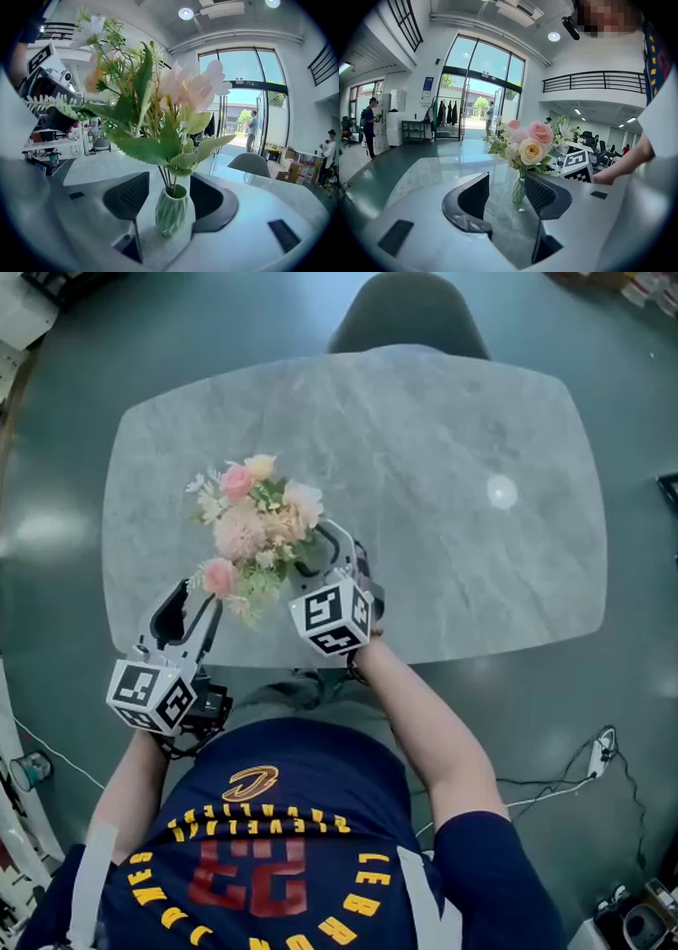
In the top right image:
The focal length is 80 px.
In three-dimensional space, how far apart are the vase seen at (520,189) and point (487,146), in centimetres?
about 275 centimeters
In three-dimensional space, how far apart are point (537,76) and point (444,74), in centimetres?
about 442 centimeters
In three-dimensional space, how far apart are point (507,205) and point (484,157), in centimetres?
about 42 centimeters
In three-dimensional space, how far apart are point (524,60) and point (464,104), in centimetres?
about 388 centimeters
camera to point (464,104) longer than camera to the vase seen at (520,189)?
yep
How far does point (537,76) lie from the point of view of this shot, in centimetres?
about 370 centimeters
